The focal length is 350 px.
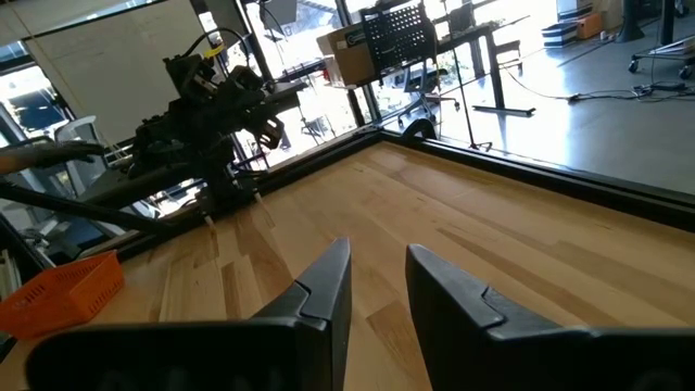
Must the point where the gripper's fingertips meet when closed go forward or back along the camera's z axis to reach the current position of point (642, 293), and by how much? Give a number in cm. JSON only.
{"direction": "forward", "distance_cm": 16.2}

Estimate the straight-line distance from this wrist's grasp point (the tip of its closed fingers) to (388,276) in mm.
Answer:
289

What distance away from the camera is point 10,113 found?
2.64 m

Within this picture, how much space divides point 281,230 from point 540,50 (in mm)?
4849

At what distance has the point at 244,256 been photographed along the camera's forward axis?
20.98 inches

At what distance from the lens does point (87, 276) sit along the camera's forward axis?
52.0cm

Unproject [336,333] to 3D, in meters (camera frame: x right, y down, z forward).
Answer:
(-0.003, 0.027, 0.069)

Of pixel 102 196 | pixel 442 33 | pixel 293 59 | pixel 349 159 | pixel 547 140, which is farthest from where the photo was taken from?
pixel 293 59

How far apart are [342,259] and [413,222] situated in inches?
15.28

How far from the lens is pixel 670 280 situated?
27.4cm

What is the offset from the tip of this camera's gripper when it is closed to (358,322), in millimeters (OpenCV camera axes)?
(-5, 103, 233)

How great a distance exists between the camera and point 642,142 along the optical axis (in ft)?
6.70

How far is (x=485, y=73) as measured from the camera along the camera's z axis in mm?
3728

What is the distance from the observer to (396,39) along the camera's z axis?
2.43m

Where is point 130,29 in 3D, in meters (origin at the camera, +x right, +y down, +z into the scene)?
(-1.530, -1.144, 2.400)

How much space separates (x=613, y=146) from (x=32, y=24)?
12.649 ft

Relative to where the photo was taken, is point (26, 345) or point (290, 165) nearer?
point (26, 345)

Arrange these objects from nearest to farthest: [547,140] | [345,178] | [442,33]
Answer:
1. [345,178]
2. [547,140]
3. [442,33]

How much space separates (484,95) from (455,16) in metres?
1.15

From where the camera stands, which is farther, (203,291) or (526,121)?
(526,121)

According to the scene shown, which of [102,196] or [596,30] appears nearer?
[102,196]

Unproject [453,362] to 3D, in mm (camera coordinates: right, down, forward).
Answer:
(20, 34, 71)

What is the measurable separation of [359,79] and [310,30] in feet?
2.86

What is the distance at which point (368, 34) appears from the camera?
2.37 meters

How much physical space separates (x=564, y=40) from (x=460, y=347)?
16.391 feet

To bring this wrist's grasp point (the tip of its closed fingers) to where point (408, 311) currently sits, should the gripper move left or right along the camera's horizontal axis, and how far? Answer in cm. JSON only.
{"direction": "right", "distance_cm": 4.2}

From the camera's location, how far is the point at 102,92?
8.028 ft
